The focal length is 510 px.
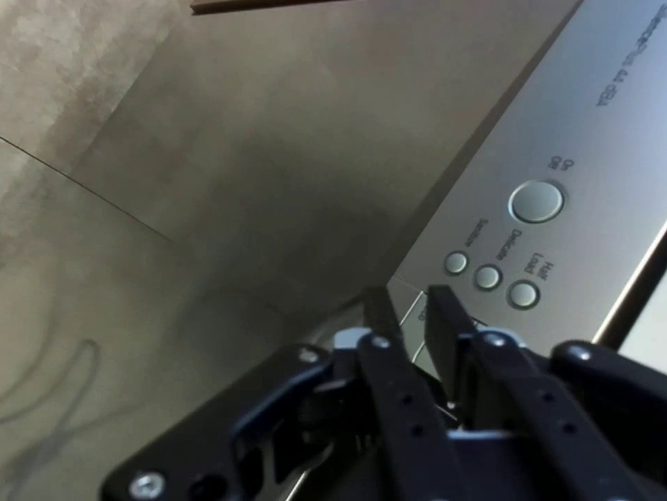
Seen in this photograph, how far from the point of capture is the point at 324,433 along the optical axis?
0.12m

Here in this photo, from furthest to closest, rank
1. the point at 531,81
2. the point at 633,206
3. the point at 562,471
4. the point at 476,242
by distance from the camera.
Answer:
the point at 531,81 > the point at 476,242 > the point at 633,206 > the point at 562,471

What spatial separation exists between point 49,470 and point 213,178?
0.858ft

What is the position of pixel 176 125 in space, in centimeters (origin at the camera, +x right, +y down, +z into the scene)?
(-16.4, -13.1, 53.2)

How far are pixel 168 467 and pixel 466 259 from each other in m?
0.18

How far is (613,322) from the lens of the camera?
19.6 cm

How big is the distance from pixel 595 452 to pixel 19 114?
80.4cm

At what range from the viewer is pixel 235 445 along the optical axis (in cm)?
9.1

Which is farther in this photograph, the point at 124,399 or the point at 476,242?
the point at 124,399

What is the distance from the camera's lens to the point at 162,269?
0.41 meters

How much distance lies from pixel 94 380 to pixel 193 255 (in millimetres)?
128

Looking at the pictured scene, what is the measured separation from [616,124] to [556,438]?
0.616 ft

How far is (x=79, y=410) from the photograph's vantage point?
1.297 feet

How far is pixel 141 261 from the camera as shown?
0.44 m

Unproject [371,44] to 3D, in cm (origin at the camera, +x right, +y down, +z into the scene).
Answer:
(2.8, -15.3, 38.2)

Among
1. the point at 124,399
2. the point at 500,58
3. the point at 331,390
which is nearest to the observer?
the point at 331,390

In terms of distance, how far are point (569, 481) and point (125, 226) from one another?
48.9cm

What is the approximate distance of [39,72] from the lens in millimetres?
691

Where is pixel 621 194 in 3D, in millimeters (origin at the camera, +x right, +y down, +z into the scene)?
(119, -23, 214)

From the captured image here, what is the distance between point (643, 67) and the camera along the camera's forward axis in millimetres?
236

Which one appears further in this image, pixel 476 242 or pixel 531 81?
pixel 531 81

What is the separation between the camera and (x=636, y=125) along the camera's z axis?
0.22 meters

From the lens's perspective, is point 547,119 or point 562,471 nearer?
point 562,471
